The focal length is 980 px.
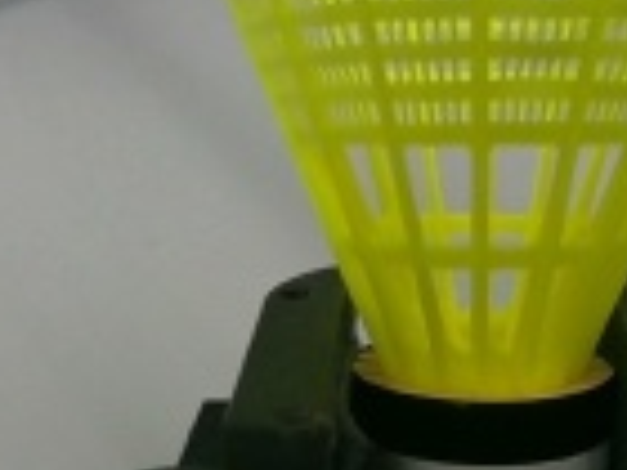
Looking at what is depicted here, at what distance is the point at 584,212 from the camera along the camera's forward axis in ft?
0.221

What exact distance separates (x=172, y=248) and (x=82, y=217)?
19mm

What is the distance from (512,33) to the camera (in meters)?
0.061

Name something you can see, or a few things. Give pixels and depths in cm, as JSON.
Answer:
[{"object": "shuttlecock", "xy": [503, 47], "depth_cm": 6.2}]

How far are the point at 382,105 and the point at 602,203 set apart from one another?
1.7 cm

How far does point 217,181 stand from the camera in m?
0.206

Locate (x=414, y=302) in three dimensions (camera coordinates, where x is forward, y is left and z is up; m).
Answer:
(0.072, -0.008, -0.005)

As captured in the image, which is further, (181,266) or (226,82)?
(226,82)

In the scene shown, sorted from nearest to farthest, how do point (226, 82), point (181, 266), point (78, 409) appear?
point (78, 409)
point (181, 266)
point (226, 82)

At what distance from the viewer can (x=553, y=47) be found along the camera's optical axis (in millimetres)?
61

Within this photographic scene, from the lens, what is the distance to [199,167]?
207 millimetres

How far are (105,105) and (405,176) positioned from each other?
0.162 metres

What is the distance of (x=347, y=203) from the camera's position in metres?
0.070

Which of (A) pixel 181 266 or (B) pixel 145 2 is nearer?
(A) pixel 181 266

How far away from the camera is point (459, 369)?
7.4cm

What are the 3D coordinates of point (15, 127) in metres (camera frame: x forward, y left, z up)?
(0.212, 0.062, 0.022)

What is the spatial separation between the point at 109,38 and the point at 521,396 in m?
0.180

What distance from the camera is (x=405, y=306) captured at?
0.237 feet
